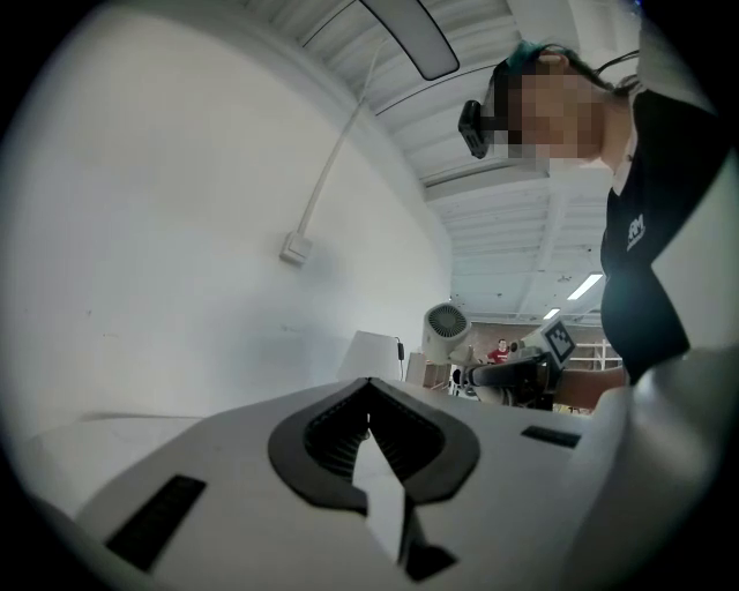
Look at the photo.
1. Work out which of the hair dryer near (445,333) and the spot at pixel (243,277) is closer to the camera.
the hair dryer near (445,333)
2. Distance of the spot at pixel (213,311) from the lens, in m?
0.37 m
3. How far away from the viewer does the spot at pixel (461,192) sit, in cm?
129 cm
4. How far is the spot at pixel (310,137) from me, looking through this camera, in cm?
57 cm
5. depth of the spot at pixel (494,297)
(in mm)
3738 mm
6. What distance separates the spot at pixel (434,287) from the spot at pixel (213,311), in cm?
165 cm
